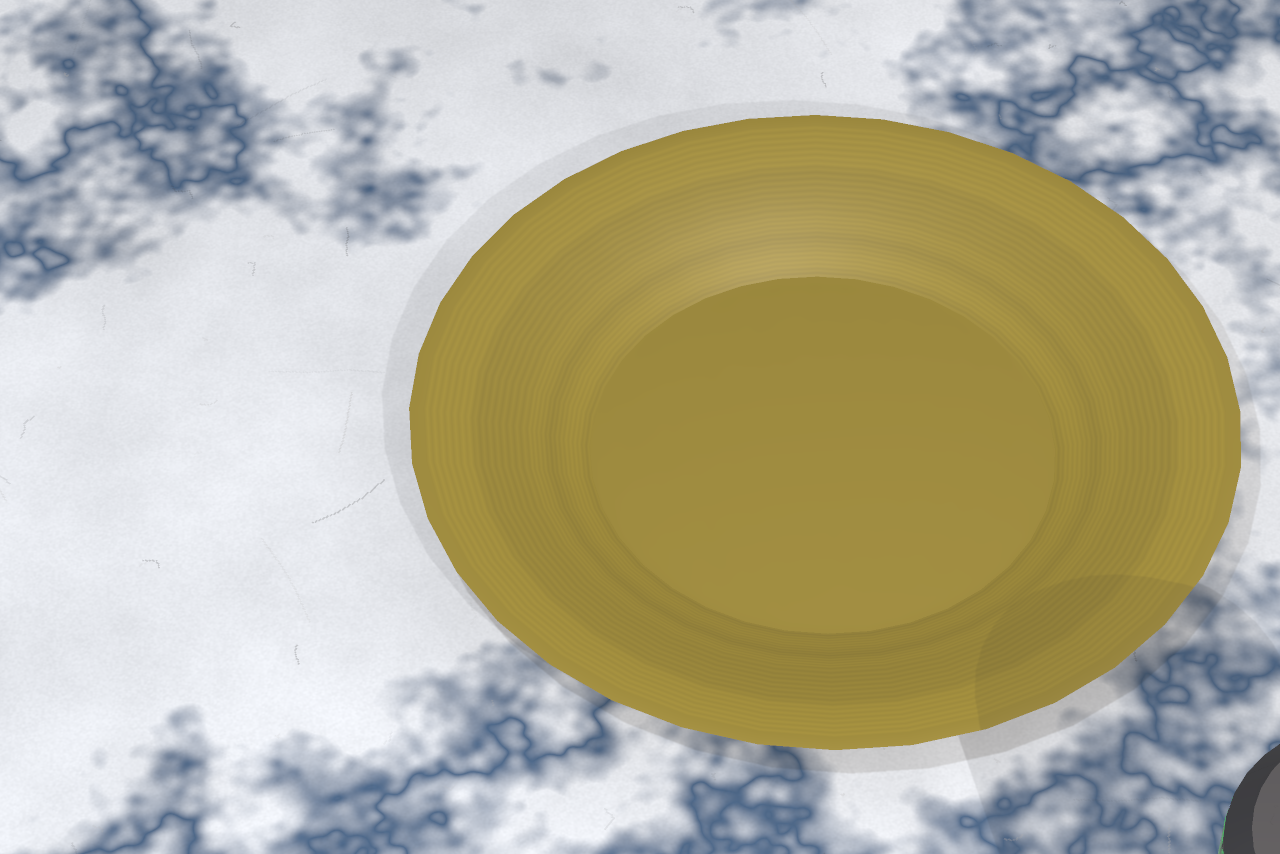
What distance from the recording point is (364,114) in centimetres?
88.3

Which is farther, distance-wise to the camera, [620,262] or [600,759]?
[620,262]

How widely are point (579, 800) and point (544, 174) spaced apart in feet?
0.574

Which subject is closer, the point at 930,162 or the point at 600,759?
the point at 600,759

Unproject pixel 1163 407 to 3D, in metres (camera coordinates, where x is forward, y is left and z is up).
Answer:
(0.807, -0.112, 0.004)

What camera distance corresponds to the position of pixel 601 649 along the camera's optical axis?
76.4 centimetres

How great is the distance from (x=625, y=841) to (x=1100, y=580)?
0.372 feet

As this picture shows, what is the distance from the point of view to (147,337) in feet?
2.749

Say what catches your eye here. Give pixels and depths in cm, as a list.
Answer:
- plate [825, 432]: 81.4 cm

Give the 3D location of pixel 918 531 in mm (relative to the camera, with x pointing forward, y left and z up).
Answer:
(797, -59, -22)

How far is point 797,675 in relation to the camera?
76.4 centimetres

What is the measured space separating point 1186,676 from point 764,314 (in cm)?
12.9

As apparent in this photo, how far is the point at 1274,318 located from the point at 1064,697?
0.118 m

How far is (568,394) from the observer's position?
818 mm

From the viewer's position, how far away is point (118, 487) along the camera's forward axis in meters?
0.810

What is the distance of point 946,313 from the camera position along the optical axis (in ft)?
2.745

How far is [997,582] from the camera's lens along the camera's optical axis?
30.98 inches
